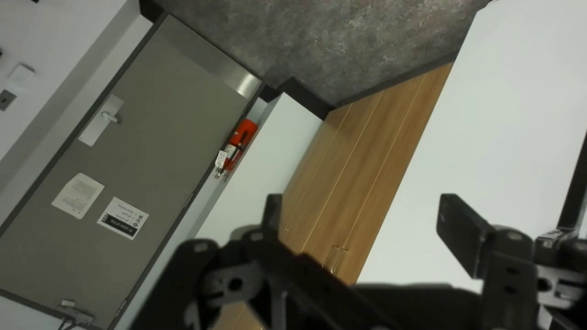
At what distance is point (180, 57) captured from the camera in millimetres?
2747

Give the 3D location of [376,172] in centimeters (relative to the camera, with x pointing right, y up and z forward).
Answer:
(37.4, -3.0, 153.4)

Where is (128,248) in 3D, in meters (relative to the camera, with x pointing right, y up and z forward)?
(-1.218, -0.611, 2.467)

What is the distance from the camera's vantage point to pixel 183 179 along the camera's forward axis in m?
2.629

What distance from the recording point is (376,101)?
205.0cm

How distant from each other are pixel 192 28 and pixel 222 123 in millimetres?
878

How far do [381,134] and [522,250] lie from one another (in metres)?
1.662

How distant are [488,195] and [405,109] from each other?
94.7 cm

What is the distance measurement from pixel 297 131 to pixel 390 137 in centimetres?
110.6

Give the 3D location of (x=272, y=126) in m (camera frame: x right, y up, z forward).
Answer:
(-0.167, 0.301, 2.582)

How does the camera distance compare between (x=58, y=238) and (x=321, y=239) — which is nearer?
(x=321, y=239)

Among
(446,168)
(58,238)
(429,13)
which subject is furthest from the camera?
(58,238)

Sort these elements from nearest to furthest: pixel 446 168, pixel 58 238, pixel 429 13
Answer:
1. pixel 446 168
2. pixel 429 13
3. pixel 58 238

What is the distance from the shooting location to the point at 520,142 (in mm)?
831

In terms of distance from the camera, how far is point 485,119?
97.7 cm

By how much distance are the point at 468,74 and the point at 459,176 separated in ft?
1.448

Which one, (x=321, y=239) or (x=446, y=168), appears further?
(x=321, y=239)

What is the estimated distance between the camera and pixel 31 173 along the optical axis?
238.4cm

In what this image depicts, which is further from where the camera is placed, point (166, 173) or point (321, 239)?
point (166, 173)

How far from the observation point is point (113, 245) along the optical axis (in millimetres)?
2444

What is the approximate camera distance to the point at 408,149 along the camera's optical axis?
143.3 cm

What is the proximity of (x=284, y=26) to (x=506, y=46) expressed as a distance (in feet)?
4.742

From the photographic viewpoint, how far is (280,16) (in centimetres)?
213.1
